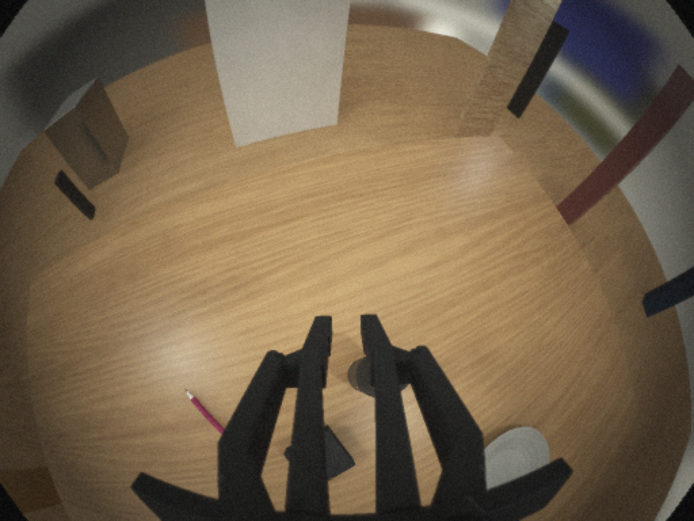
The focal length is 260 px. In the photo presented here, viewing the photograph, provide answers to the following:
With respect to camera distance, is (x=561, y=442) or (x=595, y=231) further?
(x=595, y=231)

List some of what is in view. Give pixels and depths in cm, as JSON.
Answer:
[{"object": "pen", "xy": [205, 413], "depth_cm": 26.3}]

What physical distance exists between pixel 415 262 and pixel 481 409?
26.0 centimetres

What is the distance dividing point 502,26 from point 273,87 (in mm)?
1269

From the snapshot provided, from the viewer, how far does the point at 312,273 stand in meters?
0.375

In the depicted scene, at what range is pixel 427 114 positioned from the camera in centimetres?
179.9

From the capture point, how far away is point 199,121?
5.059 feet

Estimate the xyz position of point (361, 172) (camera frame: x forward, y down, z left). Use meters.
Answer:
(0.471, -0.167, -0.027)

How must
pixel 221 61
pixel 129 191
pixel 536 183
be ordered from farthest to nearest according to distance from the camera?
pixel 129 191, pixel 221 61, pixel 536 183

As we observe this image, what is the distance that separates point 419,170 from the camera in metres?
0.493

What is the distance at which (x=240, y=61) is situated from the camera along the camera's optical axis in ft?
3.071

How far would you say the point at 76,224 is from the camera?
107.5 cm

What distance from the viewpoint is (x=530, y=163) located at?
174.6 cm

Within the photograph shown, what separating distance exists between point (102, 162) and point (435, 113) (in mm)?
2635

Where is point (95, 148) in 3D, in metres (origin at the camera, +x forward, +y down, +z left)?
(1.005, -0.754, 1.696)

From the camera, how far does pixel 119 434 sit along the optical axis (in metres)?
0.221

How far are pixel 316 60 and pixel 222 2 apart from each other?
0.618m

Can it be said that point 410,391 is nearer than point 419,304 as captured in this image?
Yes
